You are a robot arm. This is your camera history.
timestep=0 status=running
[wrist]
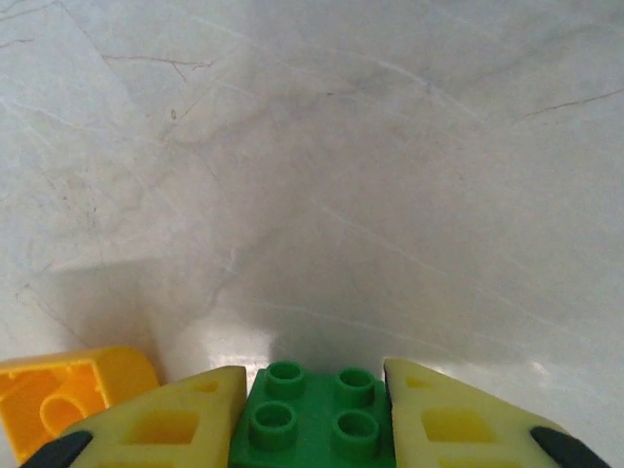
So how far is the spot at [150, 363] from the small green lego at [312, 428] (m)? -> 0.052 meters
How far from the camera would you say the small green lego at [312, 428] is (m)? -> 0.083 meters
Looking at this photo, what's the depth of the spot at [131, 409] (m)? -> 0.069 meters
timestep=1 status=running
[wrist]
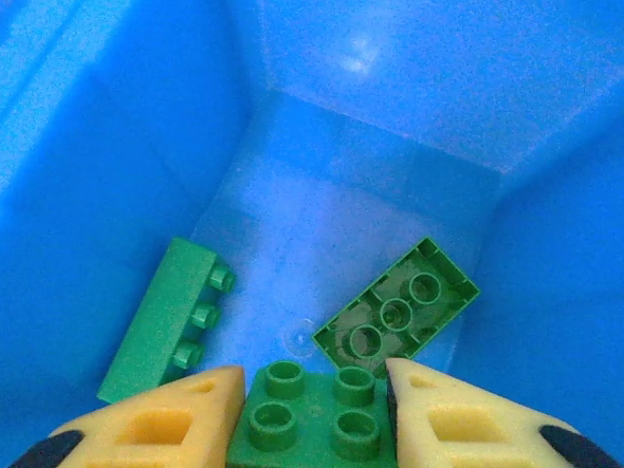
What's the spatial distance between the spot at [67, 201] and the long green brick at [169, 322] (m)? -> 0.067 meters
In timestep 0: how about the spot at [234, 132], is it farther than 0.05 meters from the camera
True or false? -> true
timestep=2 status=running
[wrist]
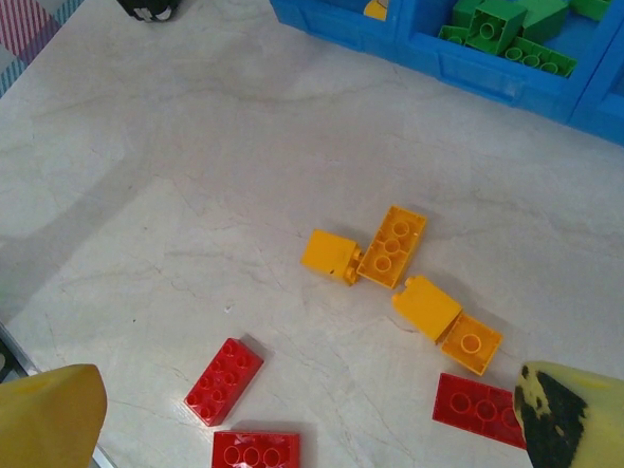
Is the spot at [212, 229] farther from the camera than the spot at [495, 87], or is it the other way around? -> the spot at [212, 229]
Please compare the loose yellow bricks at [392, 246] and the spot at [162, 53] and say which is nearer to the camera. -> the loose yellow bricks at [392, 246]
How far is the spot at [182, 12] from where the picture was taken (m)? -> 0.542 meters
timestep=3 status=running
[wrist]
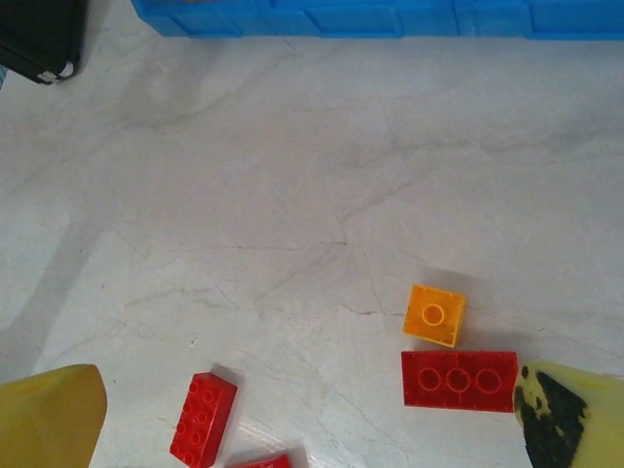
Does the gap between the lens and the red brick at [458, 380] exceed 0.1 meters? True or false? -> true
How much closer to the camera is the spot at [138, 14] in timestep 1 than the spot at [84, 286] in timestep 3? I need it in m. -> 0.336 meters
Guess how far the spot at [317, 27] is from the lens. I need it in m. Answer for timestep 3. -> 0.321 meters
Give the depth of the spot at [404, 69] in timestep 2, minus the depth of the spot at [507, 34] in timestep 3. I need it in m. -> 0.149 meters
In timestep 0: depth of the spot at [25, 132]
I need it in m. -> 0.103 meters
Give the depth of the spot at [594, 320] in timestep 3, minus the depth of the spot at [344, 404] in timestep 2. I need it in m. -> -0.085 meters
